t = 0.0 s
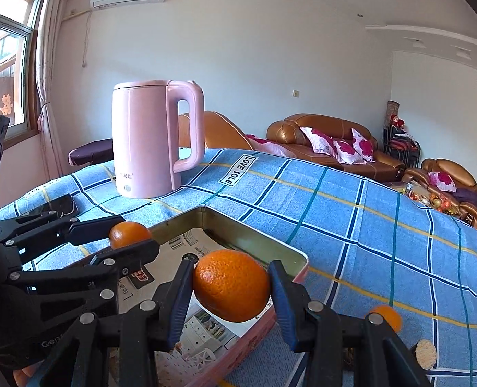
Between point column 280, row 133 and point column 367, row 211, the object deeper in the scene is point column 280, row 133.
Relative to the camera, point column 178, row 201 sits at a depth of 35.3 cm.
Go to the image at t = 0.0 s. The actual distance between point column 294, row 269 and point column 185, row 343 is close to 12.4 cm.
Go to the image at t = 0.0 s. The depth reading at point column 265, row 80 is 227.6 cm.
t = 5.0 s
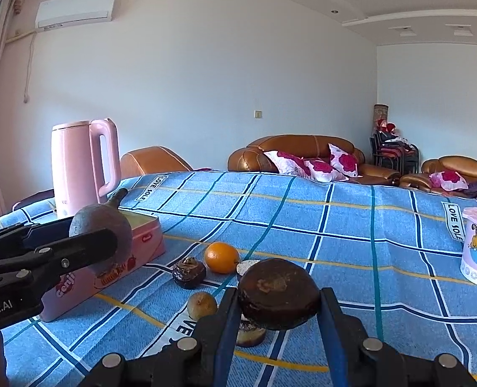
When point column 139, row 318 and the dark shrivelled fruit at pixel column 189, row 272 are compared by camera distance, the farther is the dark shrivelled fruit at pixel column 189, row 272.
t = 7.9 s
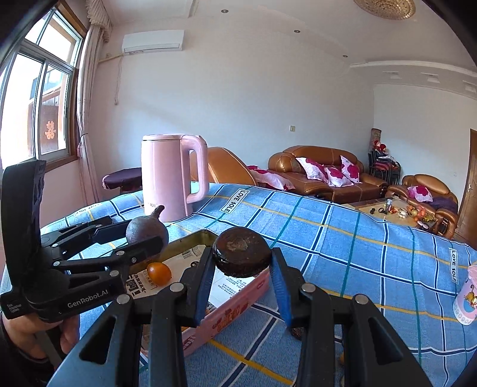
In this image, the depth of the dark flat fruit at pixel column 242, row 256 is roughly 10.5 cm.
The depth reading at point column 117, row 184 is 149.2 cm.
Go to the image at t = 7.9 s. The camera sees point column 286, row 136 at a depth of 259.7 cm.
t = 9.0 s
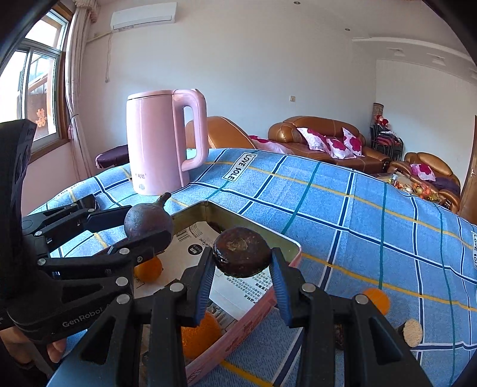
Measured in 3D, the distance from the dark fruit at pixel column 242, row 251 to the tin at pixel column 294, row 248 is 8.6 cm.
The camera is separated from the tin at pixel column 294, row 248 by 17.4 cm.
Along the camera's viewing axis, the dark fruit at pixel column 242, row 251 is 10.7 cm out.
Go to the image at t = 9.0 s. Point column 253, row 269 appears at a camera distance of 10.3 cm.
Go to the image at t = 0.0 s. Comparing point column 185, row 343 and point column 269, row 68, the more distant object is point column 269, row 68.
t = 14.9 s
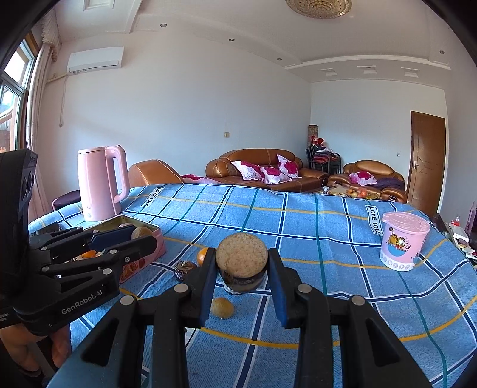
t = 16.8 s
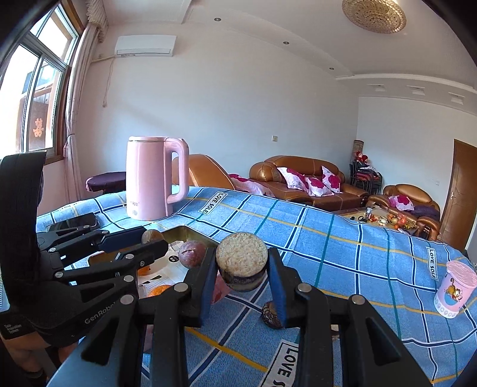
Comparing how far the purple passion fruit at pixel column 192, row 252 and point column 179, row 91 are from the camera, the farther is point column 179, row 91.
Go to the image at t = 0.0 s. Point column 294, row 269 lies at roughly 19.5 cm from the camera.
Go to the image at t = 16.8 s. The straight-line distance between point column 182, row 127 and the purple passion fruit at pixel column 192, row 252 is 223.9 cm.
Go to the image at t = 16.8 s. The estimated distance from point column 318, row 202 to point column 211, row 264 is 233.9 cm.
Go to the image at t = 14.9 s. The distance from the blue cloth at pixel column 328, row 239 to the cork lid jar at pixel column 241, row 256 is 28.5 cm.
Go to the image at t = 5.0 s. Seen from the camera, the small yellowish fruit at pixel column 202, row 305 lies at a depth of 19.4 cm.
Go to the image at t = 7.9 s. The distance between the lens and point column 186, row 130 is 209.5 cm.
